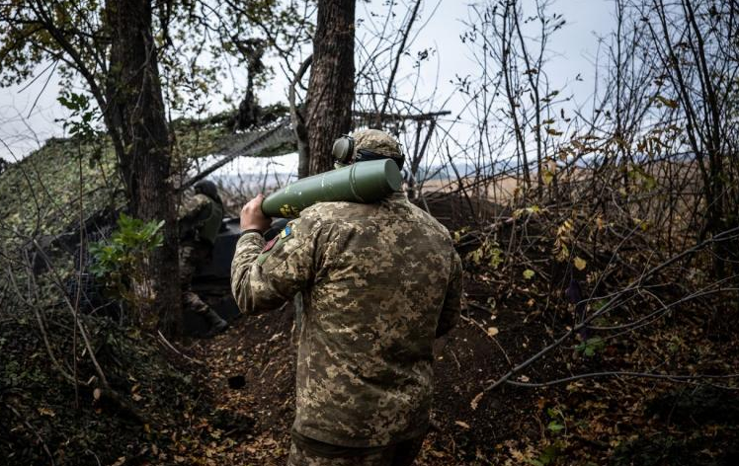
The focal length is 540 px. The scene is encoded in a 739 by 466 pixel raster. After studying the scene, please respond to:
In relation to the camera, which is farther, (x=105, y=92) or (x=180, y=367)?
(x=105, y=92)

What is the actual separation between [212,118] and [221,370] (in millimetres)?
5949

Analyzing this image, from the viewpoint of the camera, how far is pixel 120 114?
6.16m

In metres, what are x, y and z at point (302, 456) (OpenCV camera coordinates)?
(-0.28, 0.94, 2.24)

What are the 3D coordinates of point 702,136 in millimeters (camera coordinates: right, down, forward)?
(2814, -813, 4544)

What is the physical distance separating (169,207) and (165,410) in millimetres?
2869

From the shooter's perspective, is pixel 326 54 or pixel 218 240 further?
pixel 218 240

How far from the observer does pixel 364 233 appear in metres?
2.12

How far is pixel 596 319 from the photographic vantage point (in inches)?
177

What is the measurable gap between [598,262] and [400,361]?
3.79m

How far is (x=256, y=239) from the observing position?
8.07ft

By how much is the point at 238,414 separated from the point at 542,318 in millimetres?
2786

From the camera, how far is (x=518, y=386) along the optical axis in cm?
416

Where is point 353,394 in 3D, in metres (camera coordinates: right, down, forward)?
(-0.07, 0.65, 2.15)

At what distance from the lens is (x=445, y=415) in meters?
4.04

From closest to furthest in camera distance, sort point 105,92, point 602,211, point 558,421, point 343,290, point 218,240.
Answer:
point 343,290 → point 558,421 → point 602,211 → point 105,92 → point 218,240

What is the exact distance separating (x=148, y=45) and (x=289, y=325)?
11.9 feet

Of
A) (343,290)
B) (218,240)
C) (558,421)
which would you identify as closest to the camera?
(343,290)

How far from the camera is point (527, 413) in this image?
4.01m

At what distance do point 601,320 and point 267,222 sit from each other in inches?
120

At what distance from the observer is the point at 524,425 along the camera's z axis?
12.9 ft

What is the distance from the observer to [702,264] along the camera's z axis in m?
4.91
